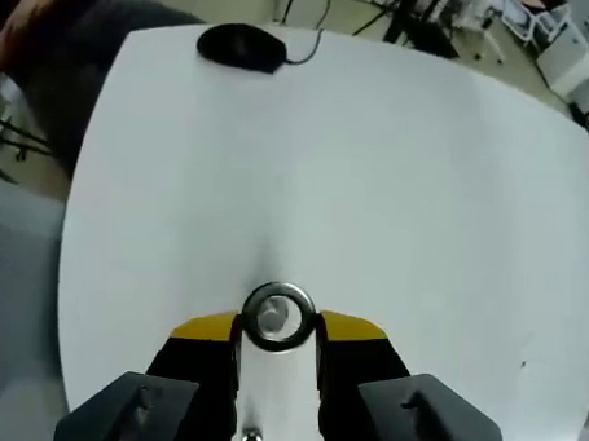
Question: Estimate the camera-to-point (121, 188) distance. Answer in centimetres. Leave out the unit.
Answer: 23.6

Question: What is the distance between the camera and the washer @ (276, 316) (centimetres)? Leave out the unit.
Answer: 18.8

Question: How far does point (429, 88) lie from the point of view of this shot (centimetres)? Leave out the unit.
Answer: 32.2

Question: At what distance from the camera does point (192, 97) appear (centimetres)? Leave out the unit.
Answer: 26.8

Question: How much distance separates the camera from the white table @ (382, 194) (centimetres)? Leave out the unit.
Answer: 27.4

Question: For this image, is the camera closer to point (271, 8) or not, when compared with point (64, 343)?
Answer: no

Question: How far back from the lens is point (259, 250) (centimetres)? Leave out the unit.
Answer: 24.5

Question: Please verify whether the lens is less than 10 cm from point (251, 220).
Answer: no

